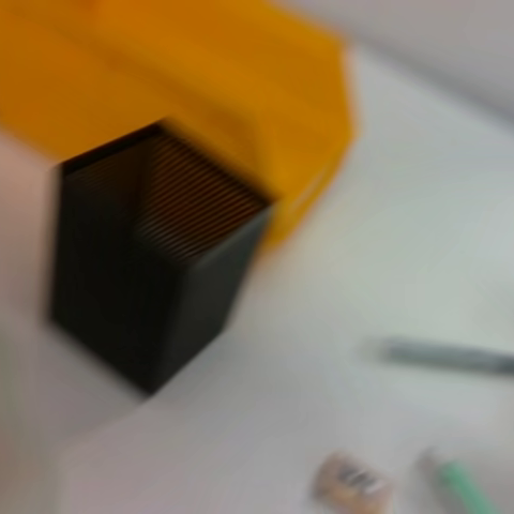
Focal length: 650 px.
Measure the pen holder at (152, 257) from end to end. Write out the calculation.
Actual size ≈ 11.3 cm
Opposite edges: (78, 341), (203, 154)
Size in the image = √((203 - 78)² + (341 - 154)²) = 225 px
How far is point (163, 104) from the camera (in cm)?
36.3
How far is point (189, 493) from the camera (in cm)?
31.1
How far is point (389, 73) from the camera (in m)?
0.717
